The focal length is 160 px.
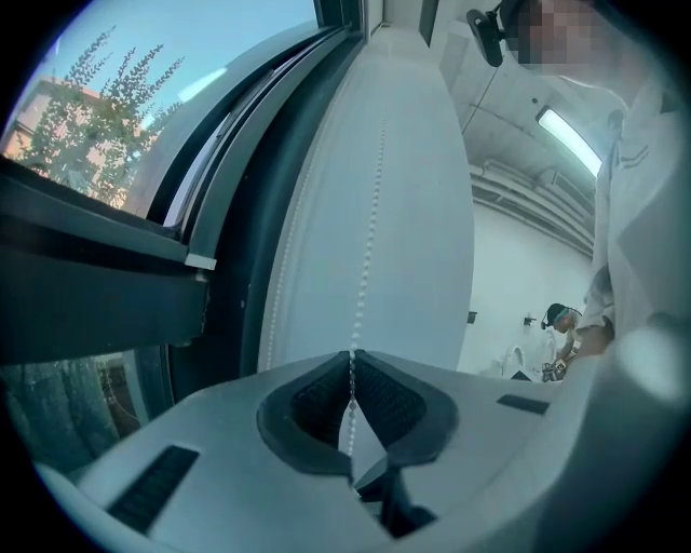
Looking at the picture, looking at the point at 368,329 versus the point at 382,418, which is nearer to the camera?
the point at 382,418

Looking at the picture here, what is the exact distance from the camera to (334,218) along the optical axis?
179 mm

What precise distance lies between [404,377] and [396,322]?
0.093 metres

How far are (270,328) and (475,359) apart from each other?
7.443 ft

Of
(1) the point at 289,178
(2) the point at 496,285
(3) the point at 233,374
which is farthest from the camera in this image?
(2) the point at 496,285

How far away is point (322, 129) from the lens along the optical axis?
0.201 meters

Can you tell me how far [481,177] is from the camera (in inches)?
50.48

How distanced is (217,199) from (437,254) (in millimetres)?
227

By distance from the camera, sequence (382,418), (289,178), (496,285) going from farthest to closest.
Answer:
(496,285) > (289,178) > (382,418)

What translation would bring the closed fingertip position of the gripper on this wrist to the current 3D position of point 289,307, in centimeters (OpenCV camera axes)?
(-7.1, -1.8, 6.2)

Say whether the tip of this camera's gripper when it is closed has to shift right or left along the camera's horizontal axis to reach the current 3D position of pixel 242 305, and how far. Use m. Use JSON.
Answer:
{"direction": "left", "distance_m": 0.109}

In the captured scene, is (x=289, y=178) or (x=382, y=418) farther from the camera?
(x=289, y=178)

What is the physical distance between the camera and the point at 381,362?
8.8 centimetres

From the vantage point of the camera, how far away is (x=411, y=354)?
0.506 ft

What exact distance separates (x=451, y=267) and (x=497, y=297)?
7.188ft

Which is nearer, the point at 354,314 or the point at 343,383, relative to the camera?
the point at 343,383

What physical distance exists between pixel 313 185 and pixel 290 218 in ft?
0.170

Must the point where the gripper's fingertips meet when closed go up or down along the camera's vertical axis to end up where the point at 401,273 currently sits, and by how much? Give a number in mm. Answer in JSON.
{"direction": "up", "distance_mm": 54}

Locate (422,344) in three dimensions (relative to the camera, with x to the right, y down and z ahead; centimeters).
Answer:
(7.9, 7.3, 15.5)

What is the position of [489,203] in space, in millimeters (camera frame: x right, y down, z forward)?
(1812, -907, 1580)

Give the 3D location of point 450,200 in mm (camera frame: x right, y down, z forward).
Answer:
(126, -91, 169)

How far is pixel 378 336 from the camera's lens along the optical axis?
160 mm

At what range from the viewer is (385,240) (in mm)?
171

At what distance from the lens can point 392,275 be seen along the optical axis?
6.53 inches

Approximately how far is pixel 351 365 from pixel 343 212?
15.4cm

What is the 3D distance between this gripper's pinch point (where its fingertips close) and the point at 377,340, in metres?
0.057

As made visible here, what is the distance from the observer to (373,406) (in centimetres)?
8.3
